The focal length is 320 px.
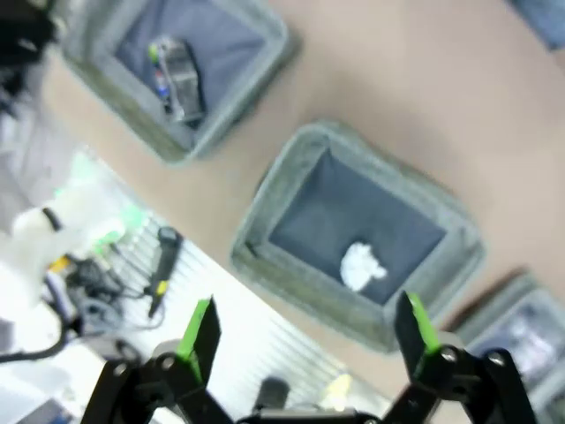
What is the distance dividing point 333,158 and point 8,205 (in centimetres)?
218.2

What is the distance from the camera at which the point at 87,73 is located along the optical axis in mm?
381

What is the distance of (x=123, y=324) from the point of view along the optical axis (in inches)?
30.97

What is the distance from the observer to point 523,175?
0.366m

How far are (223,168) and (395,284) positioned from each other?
0.987 ft

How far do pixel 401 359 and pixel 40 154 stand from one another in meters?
2.063

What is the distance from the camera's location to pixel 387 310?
45.7cm

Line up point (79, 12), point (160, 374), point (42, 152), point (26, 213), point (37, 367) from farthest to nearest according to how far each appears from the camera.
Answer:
point (42, 152)
point (37, 367)
point (26, 213)
point (79, 12)
point (160, 374)

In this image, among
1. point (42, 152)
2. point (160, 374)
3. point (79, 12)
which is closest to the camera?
point (160, 374)

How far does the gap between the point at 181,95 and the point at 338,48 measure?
215mm

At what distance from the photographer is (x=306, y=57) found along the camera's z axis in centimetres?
38.0

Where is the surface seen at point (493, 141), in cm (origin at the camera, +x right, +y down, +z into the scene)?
(28.2, -10.5, 36.3)

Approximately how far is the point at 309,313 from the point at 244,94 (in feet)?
0.931

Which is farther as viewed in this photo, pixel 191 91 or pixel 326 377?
pixel 326 377

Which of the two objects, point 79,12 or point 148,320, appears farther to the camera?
point 148,320

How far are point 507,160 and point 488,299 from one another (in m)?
0.216

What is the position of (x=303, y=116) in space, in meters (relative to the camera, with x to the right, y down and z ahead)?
(0.023, -0.135, 0.406)

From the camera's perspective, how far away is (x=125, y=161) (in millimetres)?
480

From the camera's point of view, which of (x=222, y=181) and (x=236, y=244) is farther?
(x=222, y=181)

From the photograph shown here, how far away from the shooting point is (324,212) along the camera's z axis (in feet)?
1.430

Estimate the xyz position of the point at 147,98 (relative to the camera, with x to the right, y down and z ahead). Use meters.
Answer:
(-0.207, -0.182, 0.430)

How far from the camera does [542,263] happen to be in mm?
396

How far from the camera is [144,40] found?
0.407m
